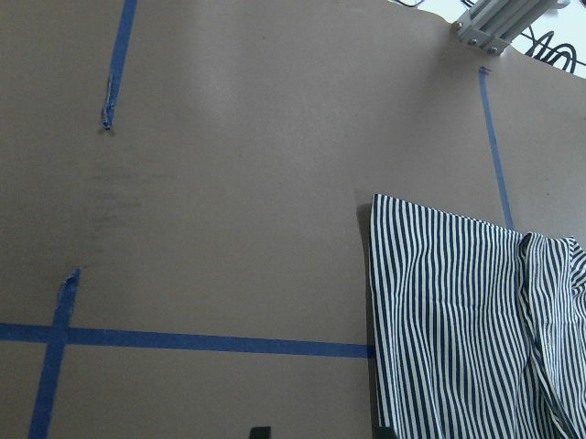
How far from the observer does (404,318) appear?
0.353m

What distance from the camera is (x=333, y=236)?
14.12 inches

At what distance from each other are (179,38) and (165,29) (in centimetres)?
1.4

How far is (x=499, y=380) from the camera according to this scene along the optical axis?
14.37 inches

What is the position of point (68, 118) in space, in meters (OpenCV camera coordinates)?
(-0.163, -0.075, 0.308)

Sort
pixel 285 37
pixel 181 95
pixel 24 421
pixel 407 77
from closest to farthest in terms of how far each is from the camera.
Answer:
pixel 24 421 → pixel 181 95 → pixel 285 37 → pixel 407 77

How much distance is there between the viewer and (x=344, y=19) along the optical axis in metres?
0.462

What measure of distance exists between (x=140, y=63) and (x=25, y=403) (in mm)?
258

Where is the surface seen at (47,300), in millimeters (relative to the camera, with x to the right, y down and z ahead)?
(-152, 49, 263)

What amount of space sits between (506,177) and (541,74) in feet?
0.687

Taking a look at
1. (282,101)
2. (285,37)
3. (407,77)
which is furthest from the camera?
(407,77)

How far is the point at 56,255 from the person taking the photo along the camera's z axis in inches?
10.76

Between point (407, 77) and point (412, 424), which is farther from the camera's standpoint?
point (407, 77)

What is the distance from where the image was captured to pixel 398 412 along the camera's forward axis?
32.1cm

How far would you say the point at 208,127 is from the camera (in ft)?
1.147

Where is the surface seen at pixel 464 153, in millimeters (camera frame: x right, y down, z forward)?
(184, -74, 458)

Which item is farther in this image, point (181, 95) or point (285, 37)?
point (285, 37)

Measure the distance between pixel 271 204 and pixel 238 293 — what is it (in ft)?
0.259

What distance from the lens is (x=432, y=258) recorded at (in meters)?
0.385

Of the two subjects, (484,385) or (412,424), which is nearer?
(412,424)

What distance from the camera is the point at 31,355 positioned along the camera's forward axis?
249 mm

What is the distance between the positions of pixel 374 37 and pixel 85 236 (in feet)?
1.192

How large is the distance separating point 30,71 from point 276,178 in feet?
0.649
